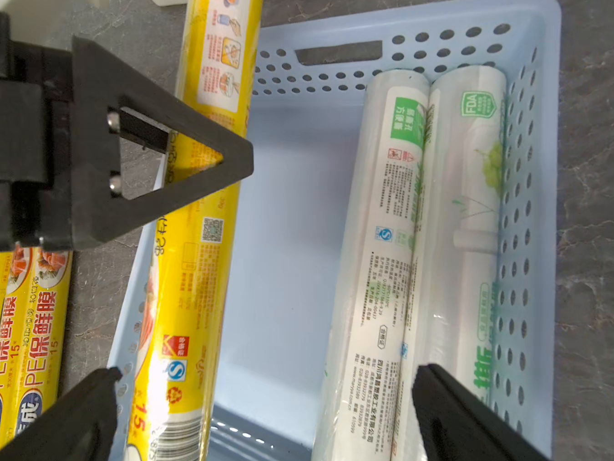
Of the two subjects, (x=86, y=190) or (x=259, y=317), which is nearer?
(x=86, y=190)

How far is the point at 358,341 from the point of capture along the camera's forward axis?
20.8 cm

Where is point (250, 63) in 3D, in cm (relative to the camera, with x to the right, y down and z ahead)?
(-3.0, -8.2, 15.6)

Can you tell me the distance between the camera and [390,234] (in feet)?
0.721

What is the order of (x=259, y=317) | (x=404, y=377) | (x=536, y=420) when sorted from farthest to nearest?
(x=259, y=317) > (x=404, y=377) > (x=536, y=420)

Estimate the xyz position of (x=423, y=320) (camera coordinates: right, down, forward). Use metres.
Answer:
(0.072, 0.053, 0.209)

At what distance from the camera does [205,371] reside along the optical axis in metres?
0.139

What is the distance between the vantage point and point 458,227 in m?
0.212

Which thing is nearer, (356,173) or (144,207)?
(144,207)

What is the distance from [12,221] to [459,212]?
0.228 metres

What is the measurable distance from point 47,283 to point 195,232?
311mm

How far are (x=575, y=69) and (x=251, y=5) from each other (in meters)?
0.254

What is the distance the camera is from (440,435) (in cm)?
9.3

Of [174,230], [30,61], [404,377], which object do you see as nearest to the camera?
[30,61]

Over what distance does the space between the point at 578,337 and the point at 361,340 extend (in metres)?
0.138

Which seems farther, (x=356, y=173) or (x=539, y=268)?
(x=356, y=173)

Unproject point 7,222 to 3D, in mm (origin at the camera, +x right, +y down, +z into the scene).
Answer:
(-88, -2, 78)

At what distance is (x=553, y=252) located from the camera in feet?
0.538

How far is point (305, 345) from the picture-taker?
263mm

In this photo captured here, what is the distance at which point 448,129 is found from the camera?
226mm

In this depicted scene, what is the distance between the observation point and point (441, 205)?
0.715 feet

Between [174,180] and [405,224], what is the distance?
158 mm

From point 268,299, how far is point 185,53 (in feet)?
0.645
